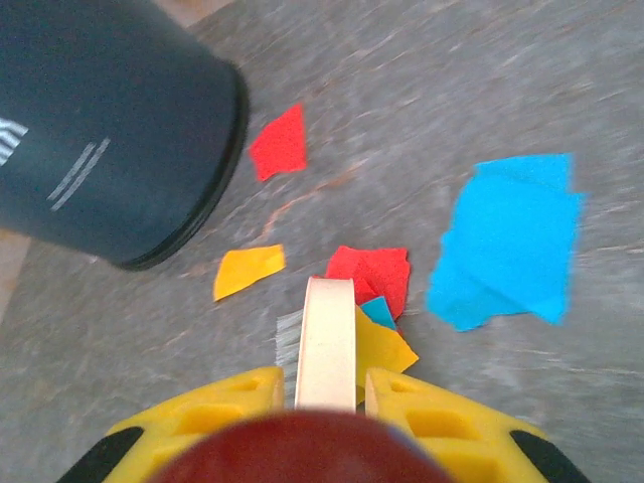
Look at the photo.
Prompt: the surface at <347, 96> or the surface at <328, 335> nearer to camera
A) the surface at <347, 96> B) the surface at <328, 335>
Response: B

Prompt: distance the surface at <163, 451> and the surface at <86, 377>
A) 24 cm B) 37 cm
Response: B

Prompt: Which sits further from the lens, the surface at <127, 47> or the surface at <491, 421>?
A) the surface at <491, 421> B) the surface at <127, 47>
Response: B

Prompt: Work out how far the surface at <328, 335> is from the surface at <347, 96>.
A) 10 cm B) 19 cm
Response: B

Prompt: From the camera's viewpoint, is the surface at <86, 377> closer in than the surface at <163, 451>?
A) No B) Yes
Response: A

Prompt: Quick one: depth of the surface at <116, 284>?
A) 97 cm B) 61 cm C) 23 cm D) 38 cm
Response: D

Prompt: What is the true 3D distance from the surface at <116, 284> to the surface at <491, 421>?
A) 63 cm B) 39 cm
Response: B

